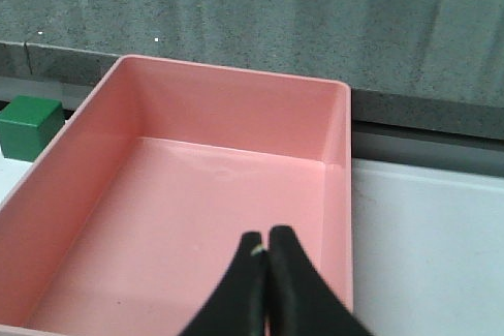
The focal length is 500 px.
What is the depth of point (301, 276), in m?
0.091
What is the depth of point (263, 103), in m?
0.525
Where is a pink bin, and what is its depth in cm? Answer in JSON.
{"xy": [181, 156], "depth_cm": 54.5}
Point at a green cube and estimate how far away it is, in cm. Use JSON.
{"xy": [27, 124], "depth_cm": 50.3}
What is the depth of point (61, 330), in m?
0.371
